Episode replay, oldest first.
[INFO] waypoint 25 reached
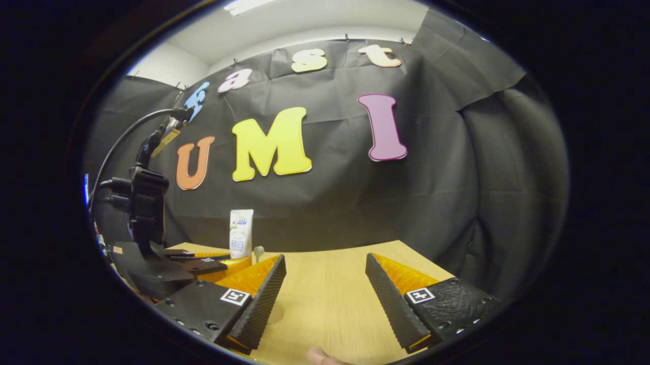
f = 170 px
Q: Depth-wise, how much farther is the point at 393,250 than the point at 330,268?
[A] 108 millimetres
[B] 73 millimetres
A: [B]
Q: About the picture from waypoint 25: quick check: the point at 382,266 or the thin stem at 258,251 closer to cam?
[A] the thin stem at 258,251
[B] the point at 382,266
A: [B]
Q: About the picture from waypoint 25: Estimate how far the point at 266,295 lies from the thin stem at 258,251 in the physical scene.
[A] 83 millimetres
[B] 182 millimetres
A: [B]
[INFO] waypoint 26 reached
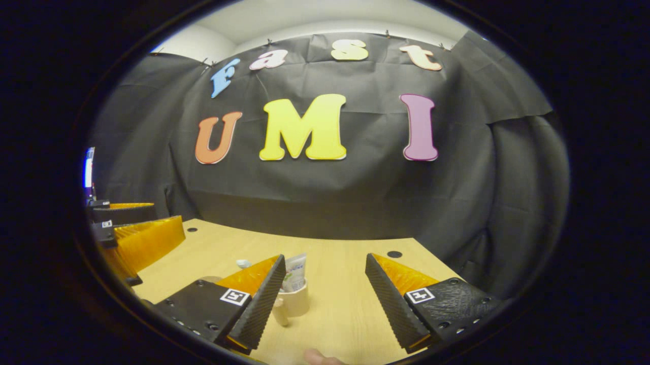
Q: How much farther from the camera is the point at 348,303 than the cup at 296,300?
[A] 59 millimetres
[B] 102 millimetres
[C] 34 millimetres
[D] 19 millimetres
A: [A]
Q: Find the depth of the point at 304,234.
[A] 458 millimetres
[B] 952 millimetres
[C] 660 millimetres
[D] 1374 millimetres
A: [C]
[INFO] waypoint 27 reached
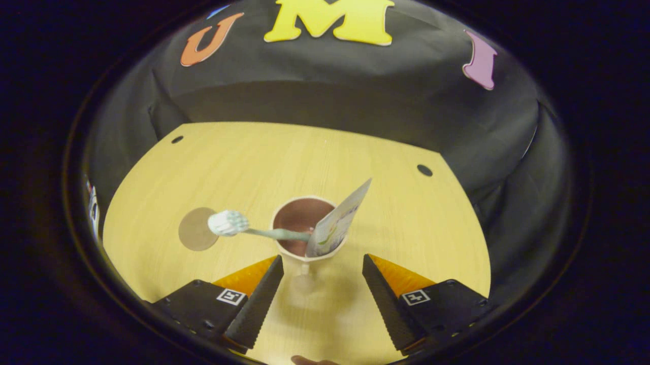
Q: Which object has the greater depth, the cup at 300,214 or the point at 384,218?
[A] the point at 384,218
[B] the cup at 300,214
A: [A]
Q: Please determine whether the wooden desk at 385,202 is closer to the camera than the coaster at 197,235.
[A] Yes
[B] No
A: [B]
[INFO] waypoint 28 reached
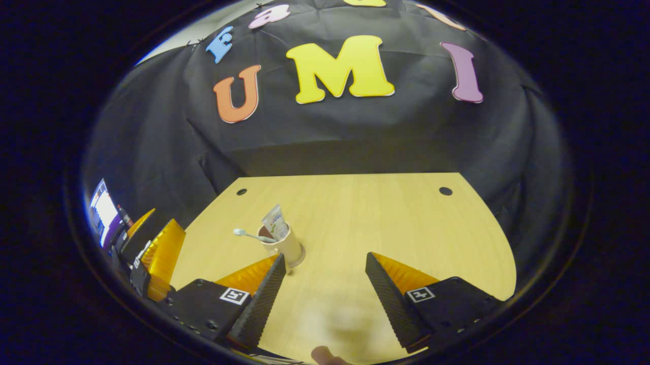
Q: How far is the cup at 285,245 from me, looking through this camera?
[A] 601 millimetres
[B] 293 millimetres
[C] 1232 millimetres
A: [B]
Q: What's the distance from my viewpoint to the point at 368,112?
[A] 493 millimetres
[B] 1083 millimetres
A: [A]
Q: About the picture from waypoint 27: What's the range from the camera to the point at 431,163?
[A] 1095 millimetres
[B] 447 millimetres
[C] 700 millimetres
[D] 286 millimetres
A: [B]
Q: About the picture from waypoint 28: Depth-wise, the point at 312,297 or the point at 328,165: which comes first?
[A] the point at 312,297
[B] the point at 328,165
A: [A]
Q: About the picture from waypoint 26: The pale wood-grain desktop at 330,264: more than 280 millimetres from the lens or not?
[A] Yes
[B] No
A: [A]
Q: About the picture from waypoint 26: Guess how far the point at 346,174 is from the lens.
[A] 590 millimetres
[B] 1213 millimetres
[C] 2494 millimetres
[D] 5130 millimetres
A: [A]
